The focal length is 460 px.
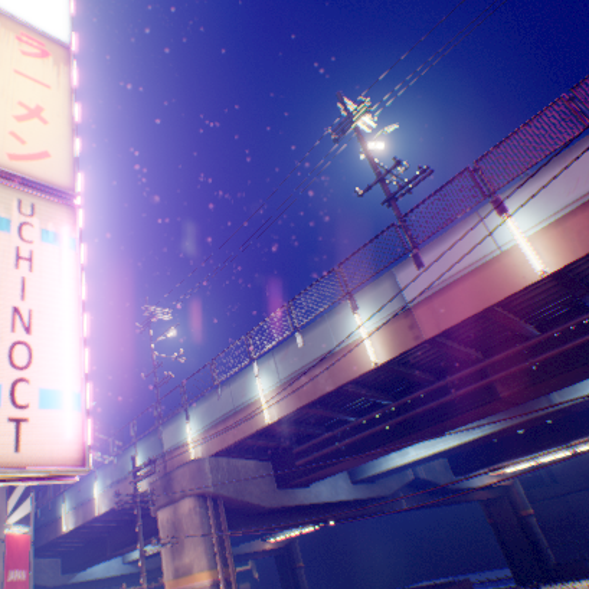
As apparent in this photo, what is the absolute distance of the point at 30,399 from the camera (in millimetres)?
3970

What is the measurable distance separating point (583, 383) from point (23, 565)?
92.6 ft

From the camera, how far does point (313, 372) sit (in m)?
16.2

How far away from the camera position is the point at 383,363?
14.6 meters

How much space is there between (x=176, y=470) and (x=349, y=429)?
757 cm

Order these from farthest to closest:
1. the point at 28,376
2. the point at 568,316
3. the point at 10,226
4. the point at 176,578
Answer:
the point at 176,578 → the point at 568,316 → the point at 10,226 → the point at 28,376

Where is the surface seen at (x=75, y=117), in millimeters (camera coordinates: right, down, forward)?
(-3278, -2623, 6590)

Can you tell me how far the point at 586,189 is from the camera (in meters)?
11.9

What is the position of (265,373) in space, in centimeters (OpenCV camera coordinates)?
(-121, 312, 1776)

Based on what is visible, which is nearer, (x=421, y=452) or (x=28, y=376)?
(x=28, y=376)

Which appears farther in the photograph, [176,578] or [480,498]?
[480,498]

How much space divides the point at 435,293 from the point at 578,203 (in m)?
3.82

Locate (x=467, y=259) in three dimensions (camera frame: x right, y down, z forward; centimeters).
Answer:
(457, -88, 1339)

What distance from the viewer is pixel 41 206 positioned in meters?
5.27

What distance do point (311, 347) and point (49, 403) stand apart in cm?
1275

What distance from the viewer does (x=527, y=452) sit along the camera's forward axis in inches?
1188

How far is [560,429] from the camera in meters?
29.0

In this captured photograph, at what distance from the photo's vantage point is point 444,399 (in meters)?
16.2

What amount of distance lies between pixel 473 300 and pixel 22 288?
1138 centimetres

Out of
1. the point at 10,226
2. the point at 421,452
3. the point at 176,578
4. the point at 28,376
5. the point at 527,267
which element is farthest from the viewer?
the point at 421,452

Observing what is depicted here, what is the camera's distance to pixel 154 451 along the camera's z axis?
2197cm

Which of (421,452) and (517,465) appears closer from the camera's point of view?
(421,452)

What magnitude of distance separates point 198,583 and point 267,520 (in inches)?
192
